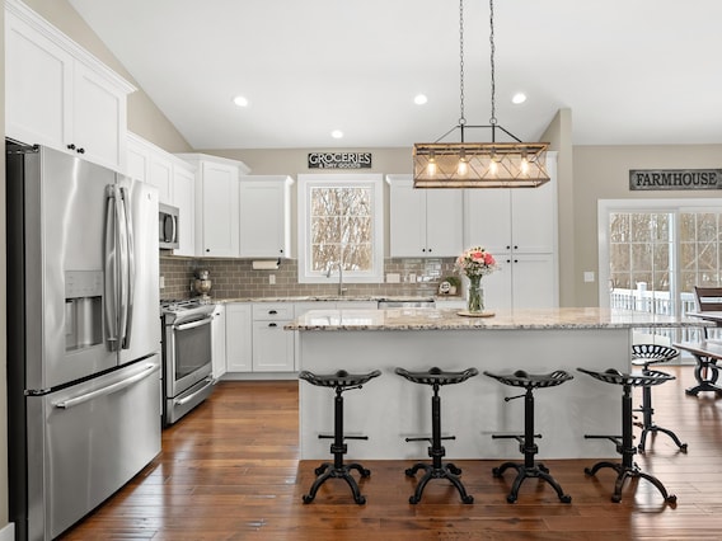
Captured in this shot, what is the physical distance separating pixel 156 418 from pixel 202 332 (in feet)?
4.69

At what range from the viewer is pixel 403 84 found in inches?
183

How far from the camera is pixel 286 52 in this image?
167 inches

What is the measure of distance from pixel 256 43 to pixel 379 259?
268 centimetres

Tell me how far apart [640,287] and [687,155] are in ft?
5.63

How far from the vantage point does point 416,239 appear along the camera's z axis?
5.44 meters

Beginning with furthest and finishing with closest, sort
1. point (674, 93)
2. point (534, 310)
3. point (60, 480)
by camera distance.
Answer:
point (674, 93)
point (534, 310)
point (60, 480)

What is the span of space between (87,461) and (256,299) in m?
3.01

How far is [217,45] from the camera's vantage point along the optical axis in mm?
4180

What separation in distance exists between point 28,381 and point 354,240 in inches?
158

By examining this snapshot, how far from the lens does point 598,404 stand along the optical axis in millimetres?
2987

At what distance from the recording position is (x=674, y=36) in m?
3.92

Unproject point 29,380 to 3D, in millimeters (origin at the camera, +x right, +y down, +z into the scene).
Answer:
(-1461, 486, 2147)

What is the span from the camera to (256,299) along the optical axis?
17.5 ft

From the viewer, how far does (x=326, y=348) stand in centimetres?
306

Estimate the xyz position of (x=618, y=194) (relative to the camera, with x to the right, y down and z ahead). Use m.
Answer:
(3.12, -0.92, 5.64)

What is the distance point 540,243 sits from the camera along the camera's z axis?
512 cm

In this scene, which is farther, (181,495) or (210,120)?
(210,120)

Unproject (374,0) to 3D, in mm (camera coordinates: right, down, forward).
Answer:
(105, -2085, 3657)

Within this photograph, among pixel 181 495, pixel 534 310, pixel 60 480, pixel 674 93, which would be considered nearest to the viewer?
pixel 60 480

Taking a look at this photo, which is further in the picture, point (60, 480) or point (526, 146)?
point (526, 146)

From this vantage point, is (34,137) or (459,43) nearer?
(34,137)

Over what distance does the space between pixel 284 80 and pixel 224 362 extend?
297 centimetres
